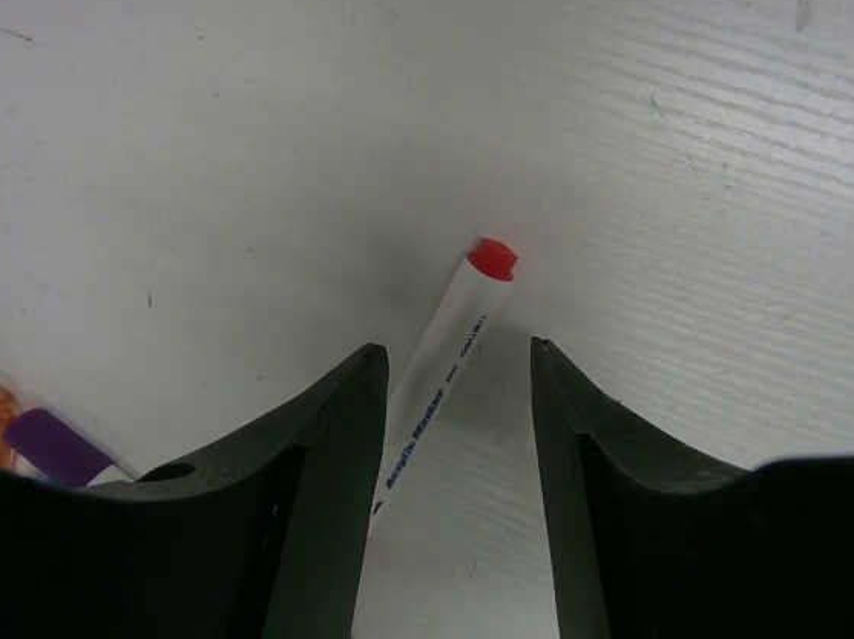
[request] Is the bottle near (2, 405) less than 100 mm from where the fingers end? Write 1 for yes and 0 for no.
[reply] 0
